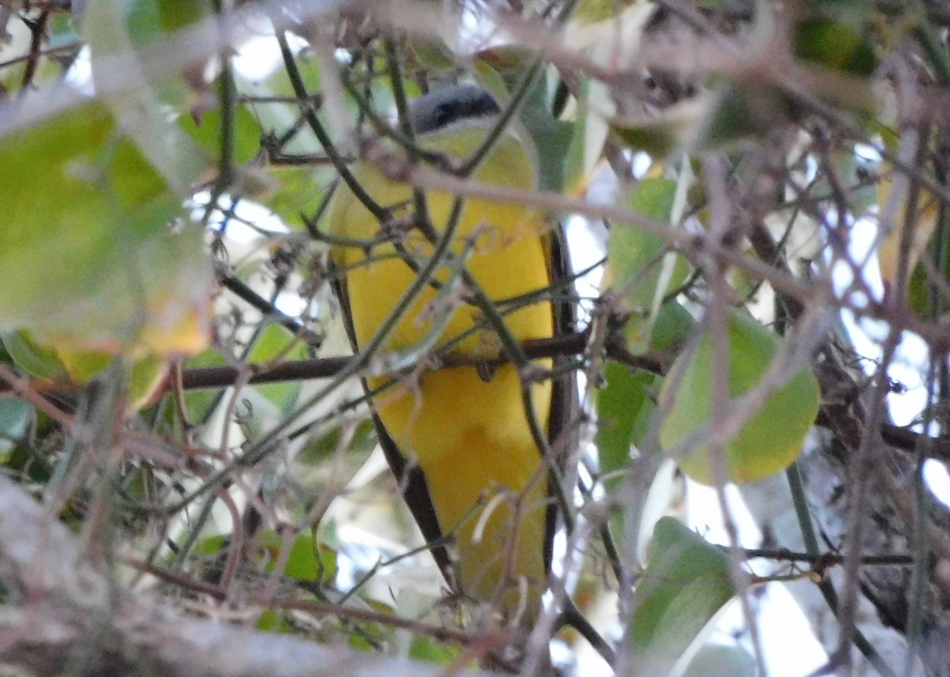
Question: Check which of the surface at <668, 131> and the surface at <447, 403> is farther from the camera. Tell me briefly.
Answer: The surface at <447, 403>.

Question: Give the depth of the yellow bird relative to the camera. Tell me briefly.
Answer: Maybe 69.1 centimetres.

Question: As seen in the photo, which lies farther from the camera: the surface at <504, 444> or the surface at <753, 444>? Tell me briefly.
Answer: The surface at <504, 444>, it's more distant.

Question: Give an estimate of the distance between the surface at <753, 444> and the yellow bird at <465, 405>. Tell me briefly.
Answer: Straight line: 23.5 centimetres.

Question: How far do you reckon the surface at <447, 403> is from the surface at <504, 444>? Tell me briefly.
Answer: Roughly 3.0 centimetres in a straight line.

